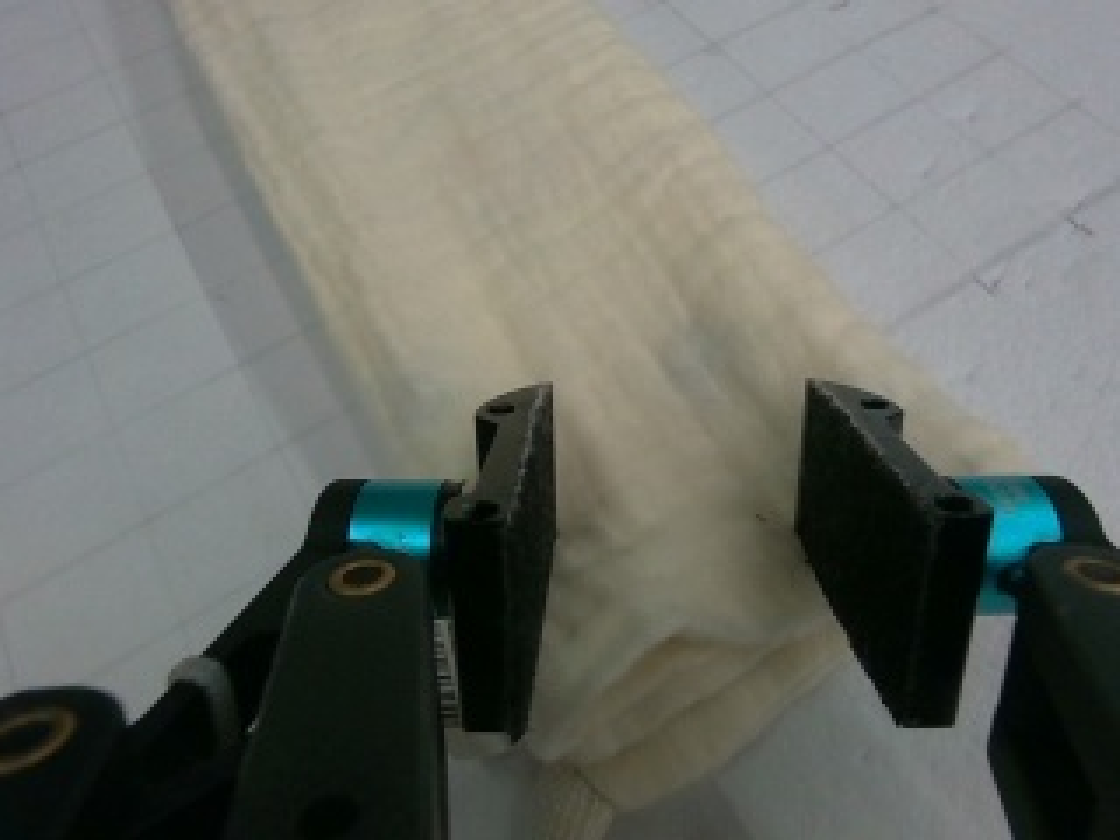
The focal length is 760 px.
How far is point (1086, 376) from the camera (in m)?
0.124
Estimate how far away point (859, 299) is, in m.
0.134
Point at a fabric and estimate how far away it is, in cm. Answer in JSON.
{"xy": [533, 236], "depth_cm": 14.4}
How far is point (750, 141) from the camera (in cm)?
15.3
